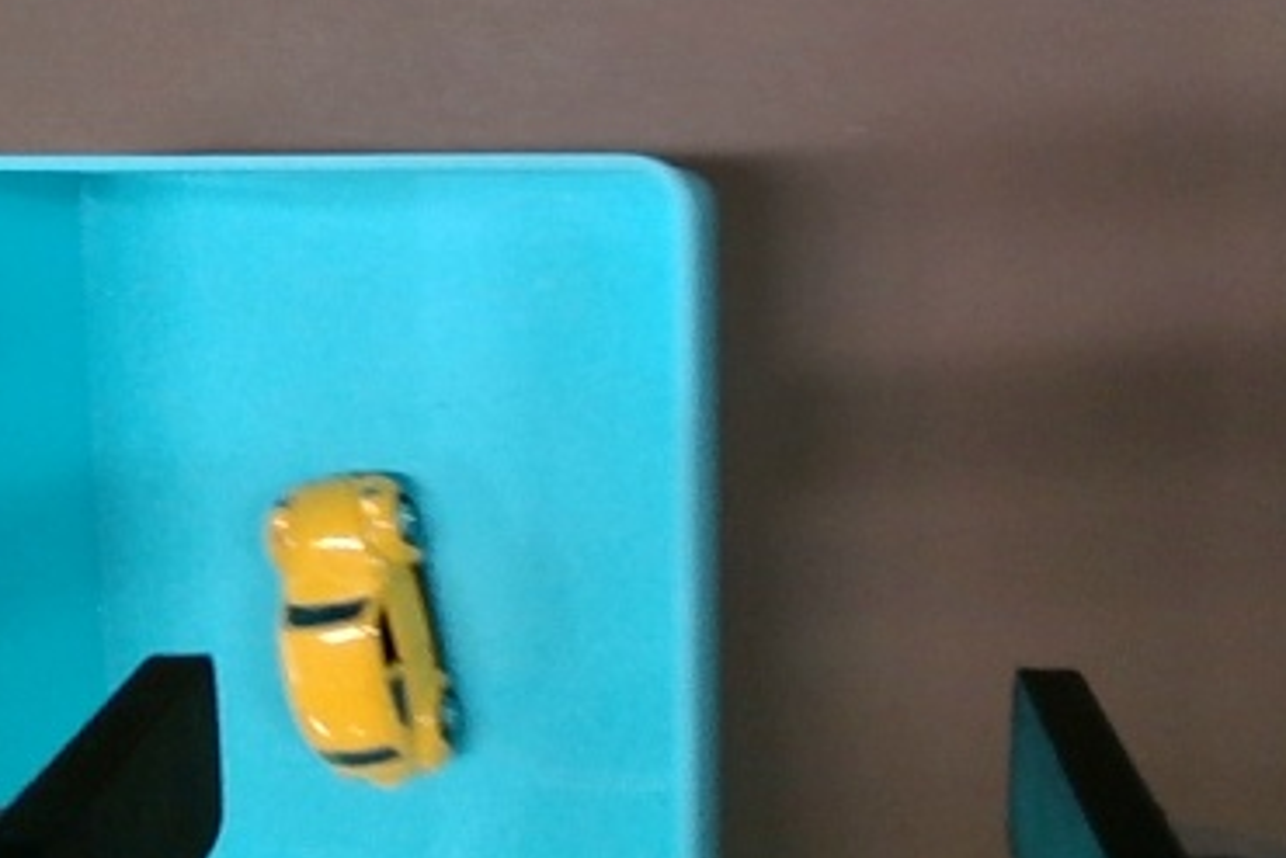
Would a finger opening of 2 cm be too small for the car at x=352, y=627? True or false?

True.

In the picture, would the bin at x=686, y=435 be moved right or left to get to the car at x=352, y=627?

Left.

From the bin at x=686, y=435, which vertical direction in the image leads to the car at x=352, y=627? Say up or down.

Down.

